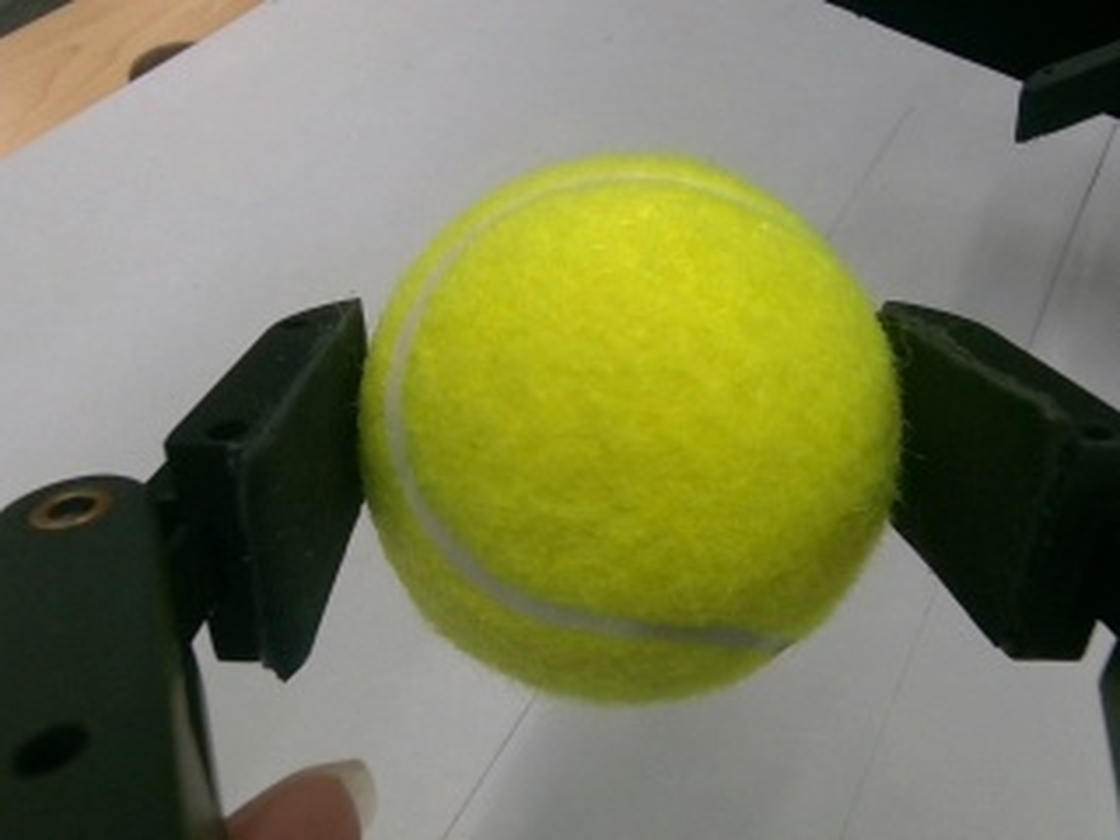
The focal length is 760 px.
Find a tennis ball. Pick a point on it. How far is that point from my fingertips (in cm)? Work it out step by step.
Where the fingertips would meet: pixel (604, 387), depth ≈ 10.8 cm
Tennis ball: pixel (628, 411), depth ≈ 8.2 cm
Forward = object depth - fingertip depth = 8.2 - 10.8 = -2.6 cm
Right of the fingertips ≈ 0.2 cm
Down from the fingertips ≈ 0.4 cm
Straight-line distance = √(forward² + right² + down²) = √((-2.6)² + 0.2² + 0.4²) = 2.6 cm
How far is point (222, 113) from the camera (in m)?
0.336
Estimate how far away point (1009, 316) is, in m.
0.323
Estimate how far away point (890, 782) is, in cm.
22.0
